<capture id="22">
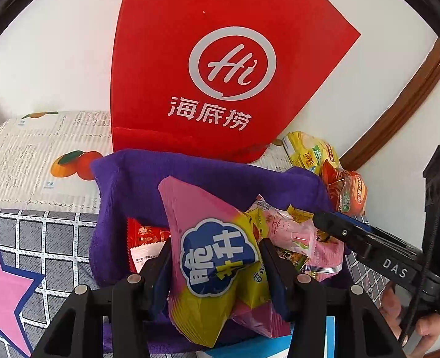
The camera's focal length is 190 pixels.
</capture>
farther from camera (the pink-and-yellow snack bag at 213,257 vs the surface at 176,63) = surface at 176,63
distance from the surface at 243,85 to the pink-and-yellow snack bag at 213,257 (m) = 0.167
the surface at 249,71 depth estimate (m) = 0.163
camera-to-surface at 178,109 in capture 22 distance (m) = 0.195
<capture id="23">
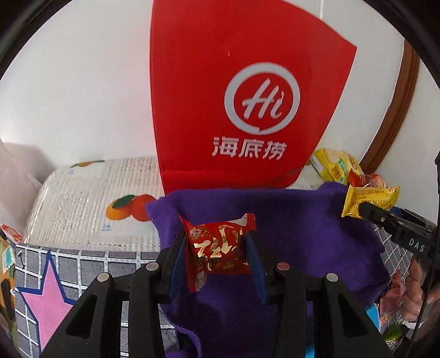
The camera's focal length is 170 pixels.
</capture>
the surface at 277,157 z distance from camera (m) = 0.218
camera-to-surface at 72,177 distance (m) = 0.237
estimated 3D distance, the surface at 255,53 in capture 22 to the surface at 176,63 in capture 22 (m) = 0.073
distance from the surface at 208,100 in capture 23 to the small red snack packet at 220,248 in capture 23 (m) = 0.132
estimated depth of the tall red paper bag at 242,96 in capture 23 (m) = 0.146
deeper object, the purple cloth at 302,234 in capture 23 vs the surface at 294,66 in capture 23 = purple cloth at 302,234 in capture 23
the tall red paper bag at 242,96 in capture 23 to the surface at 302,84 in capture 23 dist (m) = 0.069
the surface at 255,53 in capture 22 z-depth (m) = 0.146
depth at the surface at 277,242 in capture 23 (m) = 0.215
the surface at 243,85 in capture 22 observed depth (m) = 0.177
